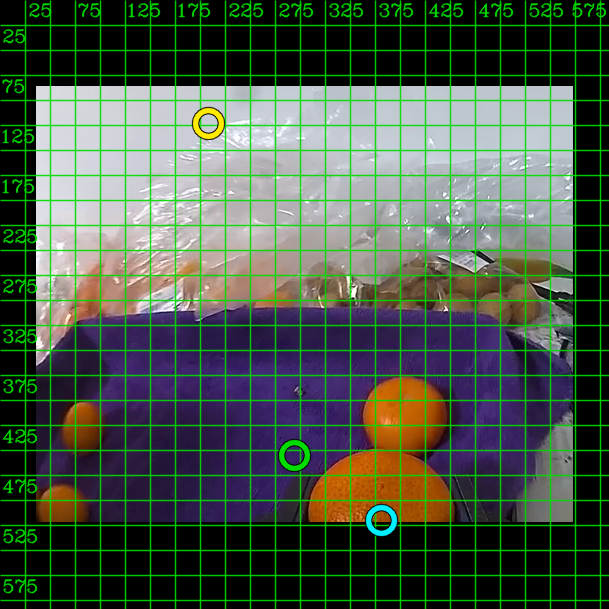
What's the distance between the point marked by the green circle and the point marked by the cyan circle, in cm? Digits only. 10.8
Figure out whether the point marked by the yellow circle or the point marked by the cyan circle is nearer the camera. point marked by the cyan circle
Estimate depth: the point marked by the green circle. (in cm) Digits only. 18.4
